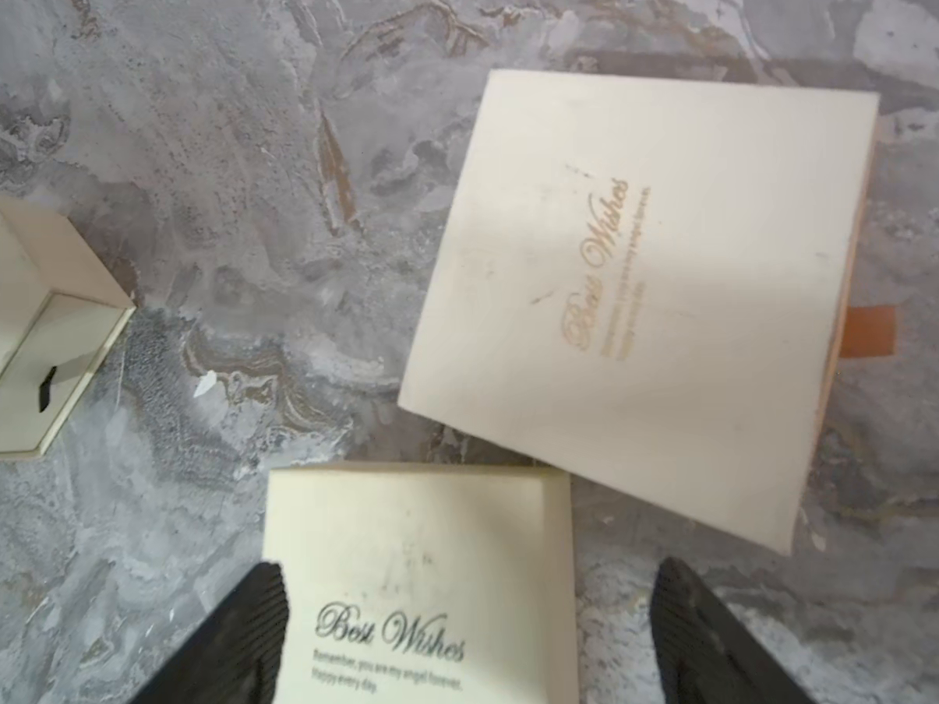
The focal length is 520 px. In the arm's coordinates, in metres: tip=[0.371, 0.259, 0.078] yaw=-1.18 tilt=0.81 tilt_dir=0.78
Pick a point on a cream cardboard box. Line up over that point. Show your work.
Cream cardboard box: pixel (634, 315)
Spot straight below the gripper: (523, 562)
Gap right in the image: about 0.029 m
Gap up in the image: about 0.053 m
Image right, in the arm's axes = (cos(yaw), sin(yaw)) = (cos(-1.18), sin(-1.18)) = (0.381, -0.925)
Image up, in the arm's axes = (-sin(yaw), cos(yaw)) = (0.925, 0.381)
Move = gap right * image right + gap up * image up = 0.029 * (0.381, -0.925) + 0.053 * (0.925, 0.381) = (0.060, -0.007) m
Target = tip + move = (0.371, 0.259) + (0.060, -0.007) = (0.431, 0.252) m
Length of the move = sqrt(0.060^2 + (-0.007)^2) = 0.060 m
Lined up before moving (within 0.02 m)? 0.060 >= 0.02, so no
